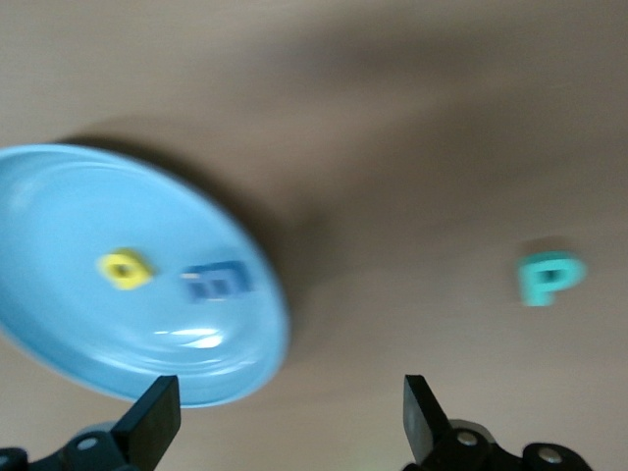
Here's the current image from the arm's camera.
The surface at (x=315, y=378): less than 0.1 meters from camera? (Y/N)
N
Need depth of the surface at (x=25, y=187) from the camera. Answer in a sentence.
The z-distance from the camera to the surface at (x=25, y=187) is 0.204 meters.
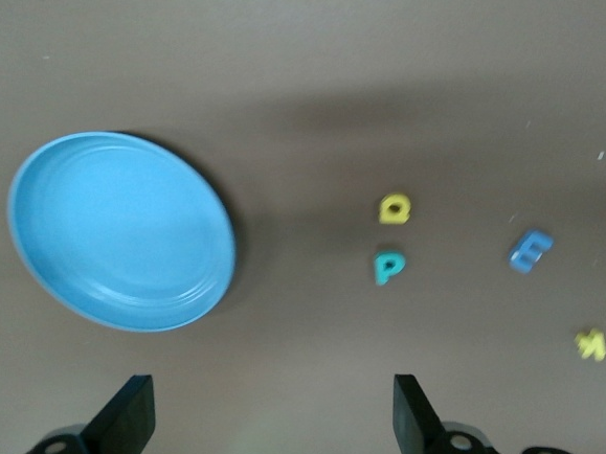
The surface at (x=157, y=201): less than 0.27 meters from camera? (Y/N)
N
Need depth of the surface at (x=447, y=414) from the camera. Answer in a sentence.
The z-distance from the camera to the surface at (x=447, y=414) is 0.466 meters.
